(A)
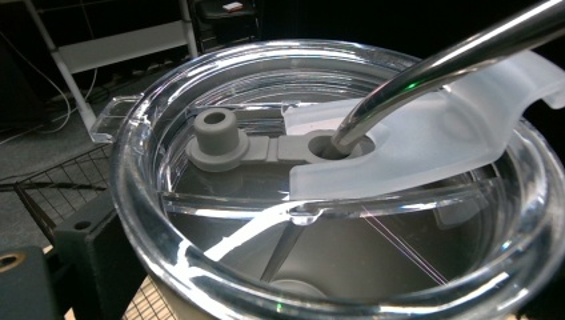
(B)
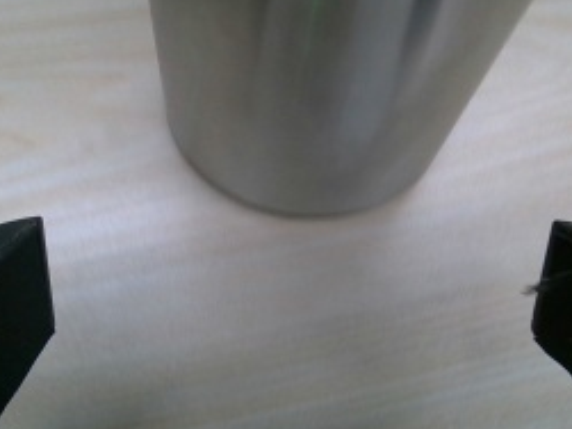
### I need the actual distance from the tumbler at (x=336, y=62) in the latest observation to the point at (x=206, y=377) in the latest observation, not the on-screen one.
I get 0.08 meters.

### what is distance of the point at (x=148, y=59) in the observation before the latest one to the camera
Its depth is about 2.05 meters.

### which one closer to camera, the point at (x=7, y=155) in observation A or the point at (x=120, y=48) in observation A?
the point at (x=7, y=155) in observation A

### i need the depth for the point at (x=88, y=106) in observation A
Maybe 1.73 meters.

